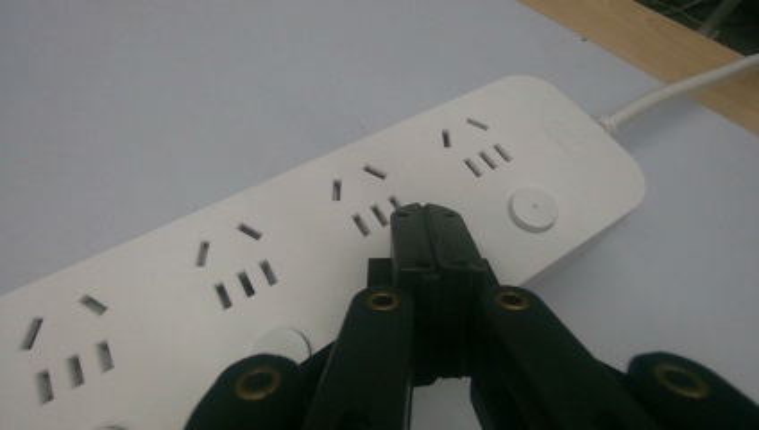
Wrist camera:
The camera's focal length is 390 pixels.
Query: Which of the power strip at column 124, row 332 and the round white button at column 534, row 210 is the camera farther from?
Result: the round white button
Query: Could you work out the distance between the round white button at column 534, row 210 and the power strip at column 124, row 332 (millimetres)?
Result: 115 millimetres
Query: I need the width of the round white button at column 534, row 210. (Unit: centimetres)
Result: 1.4 centimetres
